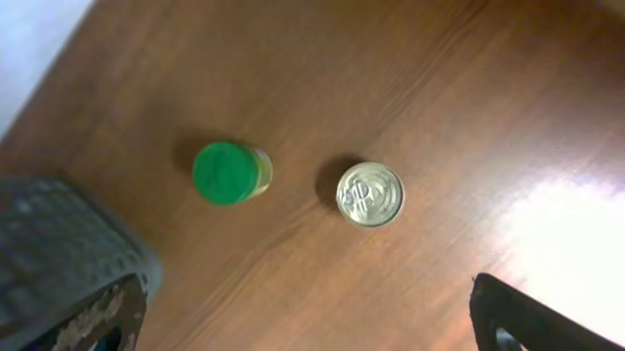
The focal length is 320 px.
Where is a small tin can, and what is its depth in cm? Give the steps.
Pixel: (369, 190)
Edges: (337, 195), (403, 195)
Apparent size = 403 - 337 = 66 px
Actual size ~ 7.4 cm
Distance = focal length * actual size / apparent size = 320 * 7.4 / 66 = 35.9 cm
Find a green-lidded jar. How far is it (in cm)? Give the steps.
Pixel: (232, 169)
Edges: (232, 143), (232, 203)
Apparent size = 203 - 143 = 60 px
Actual size ~ 6.2 cm
Distance = focal length * actual size / apparent size = 320 * 6.2 / 60 = 33.1 cm
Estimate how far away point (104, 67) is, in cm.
43.9
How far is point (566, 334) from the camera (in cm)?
6.2
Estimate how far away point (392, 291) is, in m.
0.392
